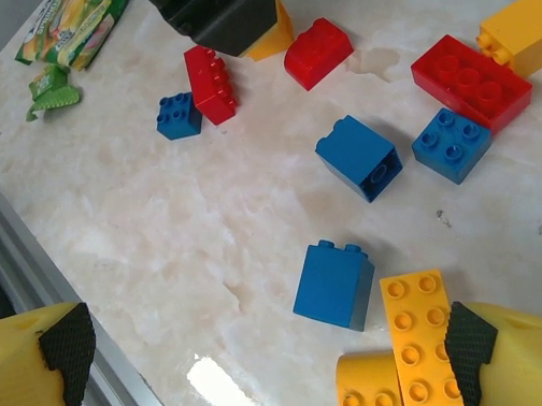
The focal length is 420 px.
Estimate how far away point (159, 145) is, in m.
0.372
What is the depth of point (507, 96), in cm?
23.6
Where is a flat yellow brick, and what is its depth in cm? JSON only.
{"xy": [422, 337], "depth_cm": 20.7}
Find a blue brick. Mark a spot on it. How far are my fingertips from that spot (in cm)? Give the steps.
Where the fingertips would meet: pixel (271, 324), depth ≈ 9.3 cm
Blue brick: pixel (333, 283), depth ≈ 22.5 cm
Ahead = object depth − fingertip depth = 22.5 − 9.3 = 13.2 cm
Right of the fingertips ≈ 3.4 cm
Down from the fingertips ≈ 2.8 cm
Total distance = √(ahead² + right² + down²) = √(13.2² + 3.4² + 2.8²) = 13.9 cm
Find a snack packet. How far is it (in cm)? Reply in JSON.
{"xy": [70, 22], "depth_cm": 48.3}
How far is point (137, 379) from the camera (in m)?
0.287
